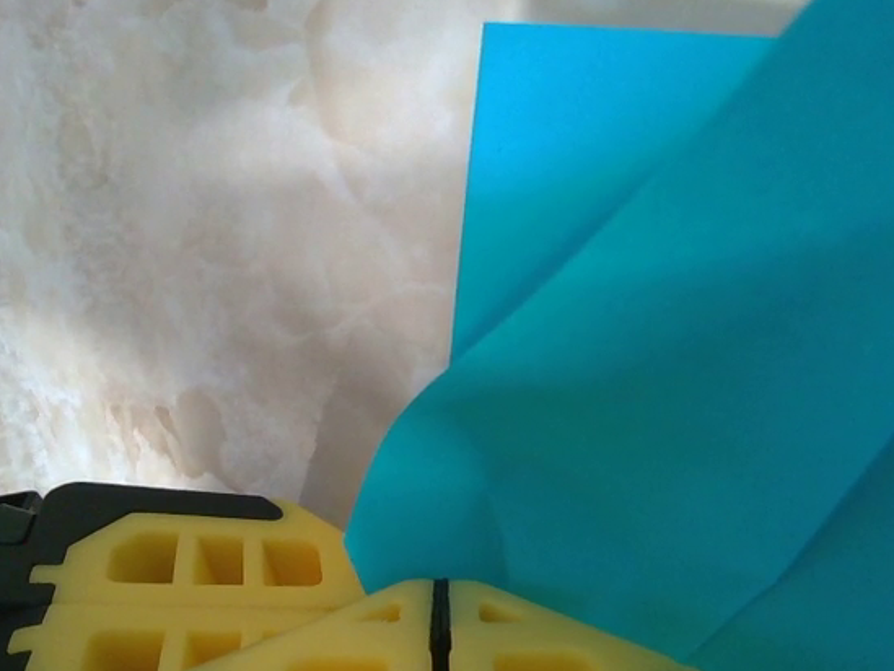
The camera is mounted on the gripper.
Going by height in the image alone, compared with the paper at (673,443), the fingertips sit lower.
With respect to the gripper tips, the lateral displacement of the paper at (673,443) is 1.1 in right.
